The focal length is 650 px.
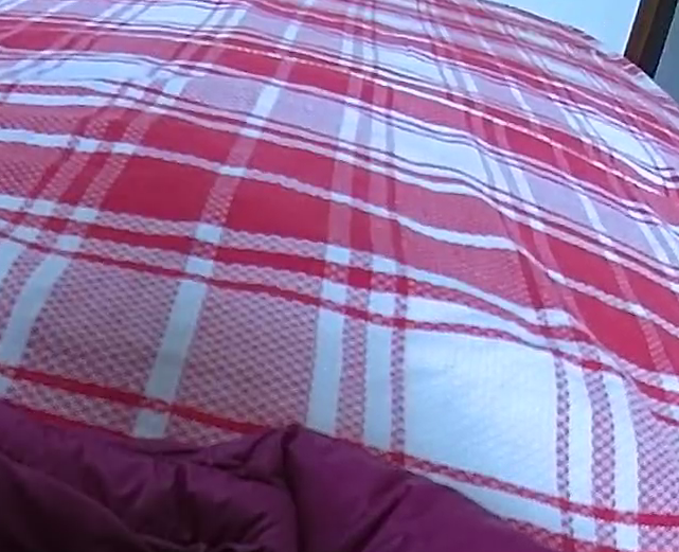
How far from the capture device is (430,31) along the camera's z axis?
56.4 cm

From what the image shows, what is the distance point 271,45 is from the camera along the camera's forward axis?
15.39 inches

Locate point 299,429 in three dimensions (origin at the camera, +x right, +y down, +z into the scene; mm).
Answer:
(-7, 29, 119)

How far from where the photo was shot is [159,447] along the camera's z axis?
4.73 inches

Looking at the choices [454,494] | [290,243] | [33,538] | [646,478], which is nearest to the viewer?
[33,538]

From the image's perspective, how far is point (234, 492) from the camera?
108mm

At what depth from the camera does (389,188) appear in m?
0.26

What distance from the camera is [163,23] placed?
1.290 feet

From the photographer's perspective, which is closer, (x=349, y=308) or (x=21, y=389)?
(x=21, y=389)

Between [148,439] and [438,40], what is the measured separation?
49.0cm

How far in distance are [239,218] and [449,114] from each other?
7.80 inches

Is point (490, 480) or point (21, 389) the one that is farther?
point (490, 480)

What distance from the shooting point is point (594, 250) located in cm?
27.7

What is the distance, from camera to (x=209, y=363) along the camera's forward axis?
5.98 inches

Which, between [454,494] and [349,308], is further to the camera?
[349,308]

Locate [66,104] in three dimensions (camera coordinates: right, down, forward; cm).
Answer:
(-11.1, -7.9, 25.7)

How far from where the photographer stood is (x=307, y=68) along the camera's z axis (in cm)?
36.6

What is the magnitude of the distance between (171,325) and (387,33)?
41.6 centimetres

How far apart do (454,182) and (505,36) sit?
457mm

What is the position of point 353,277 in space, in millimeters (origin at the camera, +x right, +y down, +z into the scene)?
(4, 0, 198)

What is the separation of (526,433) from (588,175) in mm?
239

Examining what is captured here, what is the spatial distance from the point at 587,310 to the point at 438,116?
162 millimetres

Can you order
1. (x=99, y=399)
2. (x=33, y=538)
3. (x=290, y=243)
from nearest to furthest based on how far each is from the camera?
1. (x=33, y=538)
2. (x=99, y=399)
3. (x=290, y=243)
